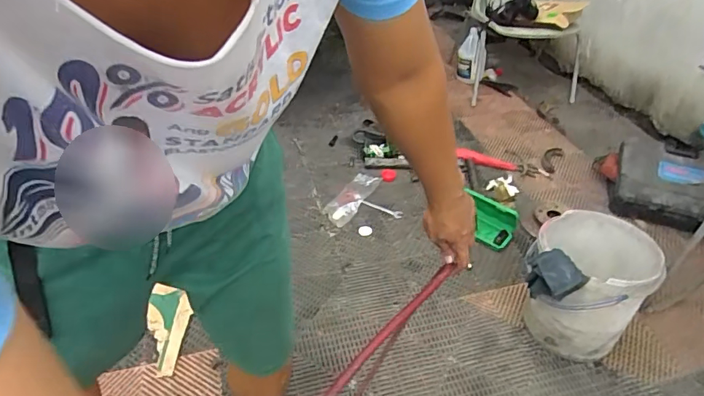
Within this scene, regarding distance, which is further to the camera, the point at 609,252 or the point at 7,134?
the point at 609,252

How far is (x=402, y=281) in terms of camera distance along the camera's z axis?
1513 mm

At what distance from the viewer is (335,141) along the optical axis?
7.009 ft

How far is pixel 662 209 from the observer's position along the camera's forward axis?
1674 mm

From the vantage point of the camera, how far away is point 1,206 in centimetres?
25.0

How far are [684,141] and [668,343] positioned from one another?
3.654 ft

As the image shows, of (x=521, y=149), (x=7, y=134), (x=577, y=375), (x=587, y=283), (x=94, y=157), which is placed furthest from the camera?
(x=521, y=149)

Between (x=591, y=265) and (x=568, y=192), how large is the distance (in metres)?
0.50

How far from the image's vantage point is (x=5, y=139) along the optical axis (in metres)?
0.22

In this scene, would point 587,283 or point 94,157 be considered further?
point 587,283

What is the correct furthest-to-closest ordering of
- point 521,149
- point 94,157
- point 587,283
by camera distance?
point 521,149
point 587,283
point 94,157

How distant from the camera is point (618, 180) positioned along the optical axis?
177.2cm

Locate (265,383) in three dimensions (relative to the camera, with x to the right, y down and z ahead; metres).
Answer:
(-0.186, 0.400, 1.017)

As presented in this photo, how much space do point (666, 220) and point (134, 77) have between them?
1869 mm

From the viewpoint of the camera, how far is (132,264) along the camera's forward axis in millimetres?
602

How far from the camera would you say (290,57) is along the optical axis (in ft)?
1.16

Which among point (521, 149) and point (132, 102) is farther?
point (521, 149)

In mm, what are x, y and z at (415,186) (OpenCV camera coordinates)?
(259, -46, 1917)

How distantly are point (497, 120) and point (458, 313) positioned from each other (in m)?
1.22

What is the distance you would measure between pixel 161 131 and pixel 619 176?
1856 millimetres

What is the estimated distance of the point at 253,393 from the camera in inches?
39.85

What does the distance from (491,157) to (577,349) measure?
1.01m

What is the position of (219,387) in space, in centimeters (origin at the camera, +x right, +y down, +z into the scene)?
(-35.3, 50.4, 125.8)
